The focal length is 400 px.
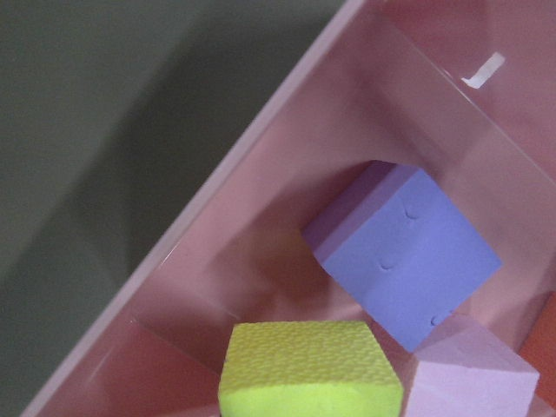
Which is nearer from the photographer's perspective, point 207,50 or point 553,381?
point 207,50

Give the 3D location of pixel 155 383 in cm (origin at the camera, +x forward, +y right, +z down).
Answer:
(20.7, -6.3, 8.9)

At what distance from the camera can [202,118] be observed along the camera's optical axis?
0.220 m

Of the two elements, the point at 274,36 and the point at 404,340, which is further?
the point at 274,36

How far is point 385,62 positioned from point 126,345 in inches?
8.26

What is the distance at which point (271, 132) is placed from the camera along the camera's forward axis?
0.224m

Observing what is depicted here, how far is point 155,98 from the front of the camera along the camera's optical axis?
21.6 cm

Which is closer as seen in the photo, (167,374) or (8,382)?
(167,374)

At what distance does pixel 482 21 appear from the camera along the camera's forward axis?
171mm

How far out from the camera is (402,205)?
17.4 centimetres

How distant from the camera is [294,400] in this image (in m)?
0.126

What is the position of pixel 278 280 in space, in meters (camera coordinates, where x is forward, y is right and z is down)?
(0.242, 0.000, 0.042)

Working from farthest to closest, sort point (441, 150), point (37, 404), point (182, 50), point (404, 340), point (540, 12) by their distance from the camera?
point (441, 150) > point (182, 50) > point (404, 340) > point (540, 12) > point (37, 404)

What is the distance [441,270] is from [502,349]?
0.076 metres

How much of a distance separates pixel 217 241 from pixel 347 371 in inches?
4.82

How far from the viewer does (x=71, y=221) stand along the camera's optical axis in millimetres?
225

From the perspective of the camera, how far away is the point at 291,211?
23.5 centimetres

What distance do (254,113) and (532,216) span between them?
18.1 centimetres

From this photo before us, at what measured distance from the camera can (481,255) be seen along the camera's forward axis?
0.182 m

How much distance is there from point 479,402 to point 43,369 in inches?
9.56

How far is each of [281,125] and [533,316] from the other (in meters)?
0.206

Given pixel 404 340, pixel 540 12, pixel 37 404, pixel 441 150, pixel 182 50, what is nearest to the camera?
pixel 37 404

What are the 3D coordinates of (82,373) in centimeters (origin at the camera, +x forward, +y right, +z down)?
(15.9, -7.8, 6.5)
